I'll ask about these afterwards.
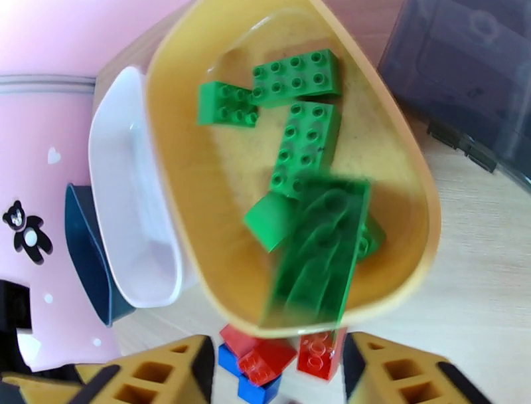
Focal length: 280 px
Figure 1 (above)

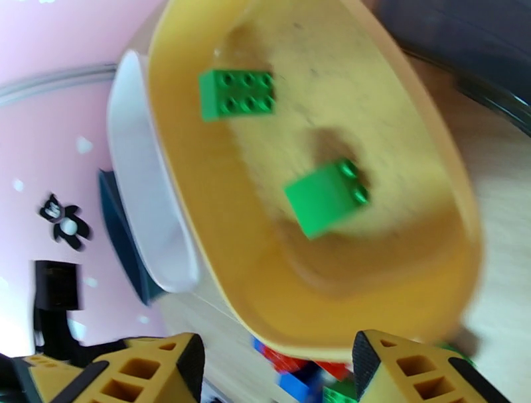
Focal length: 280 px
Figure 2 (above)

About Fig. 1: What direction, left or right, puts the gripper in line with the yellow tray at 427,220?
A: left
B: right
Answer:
B
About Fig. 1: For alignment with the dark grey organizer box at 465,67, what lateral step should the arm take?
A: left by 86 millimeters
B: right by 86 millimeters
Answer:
B
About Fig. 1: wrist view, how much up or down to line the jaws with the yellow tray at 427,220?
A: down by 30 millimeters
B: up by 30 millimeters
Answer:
B
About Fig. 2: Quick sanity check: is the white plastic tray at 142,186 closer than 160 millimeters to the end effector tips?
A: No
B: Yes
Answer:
A
